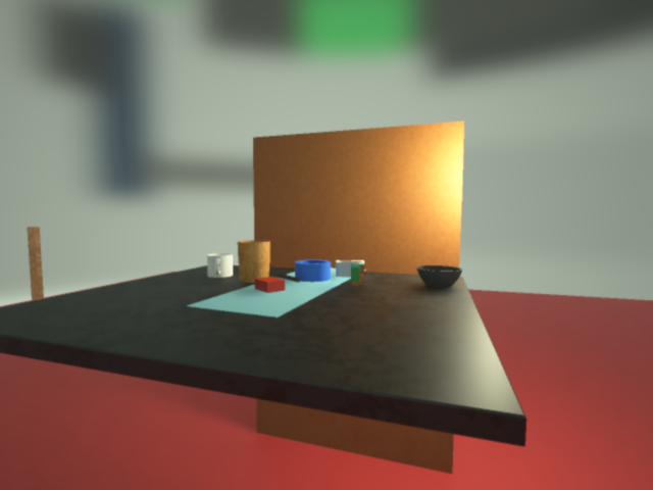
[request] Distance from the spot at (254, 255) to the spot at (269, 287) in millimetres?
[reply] 149 mm
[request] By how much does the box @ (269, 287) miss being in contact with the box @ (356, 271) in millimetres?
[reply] 176 mm
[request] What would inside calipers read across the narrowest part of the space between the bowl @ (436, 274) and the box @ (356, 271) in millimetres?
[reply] 135 mm
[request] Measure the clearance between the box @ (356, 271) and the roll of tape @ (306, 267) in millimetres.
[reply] 83 mm
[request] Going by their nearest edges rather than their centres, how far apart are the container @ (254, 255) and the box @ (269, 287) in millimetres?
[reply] 70 mm
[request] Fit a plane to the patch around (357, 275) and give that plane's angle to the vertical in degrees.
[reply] 0 deg
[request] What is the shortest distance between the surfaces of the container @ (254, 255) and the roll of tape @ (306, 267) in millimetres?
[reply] 70 mm
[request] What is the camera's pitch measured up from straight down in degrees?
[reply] 86 deg
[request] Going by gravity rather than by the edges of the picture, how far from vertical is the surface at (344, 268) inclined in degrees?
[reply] 0 deg
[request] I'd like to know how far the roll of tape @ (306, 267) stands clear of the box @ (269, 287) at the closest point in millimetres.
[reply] 101 mm
